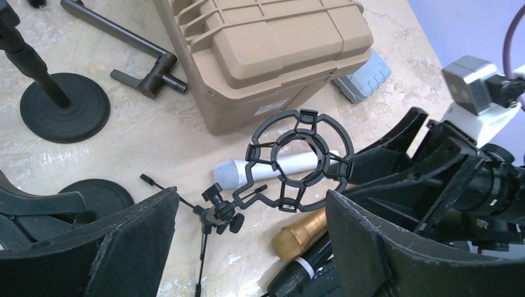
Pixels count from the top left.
lateral gap from the jaws to the white microphone @ (296, 163): Right by 0.06m.
remaining stroke from the fingertips to the white microphone @ (296, 163): 0.21m.
